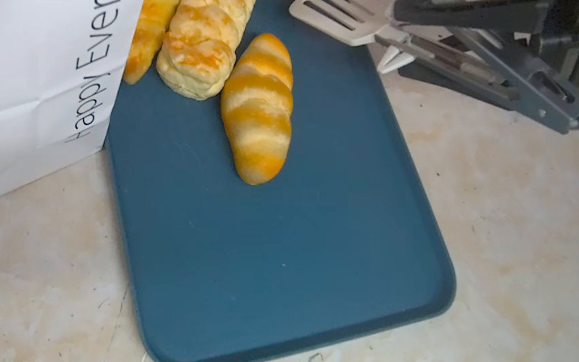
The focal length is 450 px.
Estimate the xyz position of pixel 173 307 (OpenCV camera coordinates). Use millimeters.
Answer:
(-83, 84, 312)

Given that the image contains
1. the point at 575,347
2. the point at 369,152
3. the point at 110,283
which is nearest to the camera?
the point at 110,283

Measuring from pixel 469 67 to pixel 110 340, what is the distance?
0.964ft

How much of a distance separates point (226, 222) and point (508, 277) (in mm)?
264

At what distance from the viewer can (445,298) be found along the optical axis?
0.42 m

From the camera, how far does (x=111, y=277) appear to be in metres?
0.30

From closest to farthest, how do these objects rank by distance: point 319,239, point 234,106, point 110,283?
point 110,283 < point 234,106 < point 319,239

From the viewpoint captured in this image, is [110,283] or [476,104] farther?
[476,104]

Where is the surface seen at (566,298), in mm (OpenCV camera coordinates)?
(234, 99, 494)

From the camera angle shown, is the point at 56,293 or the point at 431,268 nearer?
the point at 56,293

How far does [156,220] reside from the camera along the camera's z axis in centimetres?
32.7

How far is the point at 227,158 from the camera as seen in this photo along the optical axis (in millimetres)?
373

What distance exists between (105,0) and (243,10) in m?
0.20

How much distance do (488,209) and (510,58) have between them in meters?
0.21

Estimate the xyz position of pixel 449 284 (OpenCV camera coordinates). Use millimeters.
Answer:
(121, 79, 426)

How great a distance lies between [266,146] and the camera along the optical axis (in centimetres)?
35.4

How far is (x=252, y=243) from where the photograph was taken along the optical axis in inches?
14.11

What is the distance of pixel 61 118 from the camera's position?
0.800ft

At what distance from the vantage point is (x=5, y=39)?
0.16 meters

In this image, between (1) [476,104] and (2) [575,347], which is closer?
(2) [575,347]

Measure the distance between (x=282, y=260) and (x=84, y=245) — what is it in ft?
0.50

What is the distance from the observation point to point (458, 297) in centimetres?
43.8

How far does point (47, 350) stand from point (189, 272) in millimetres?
110
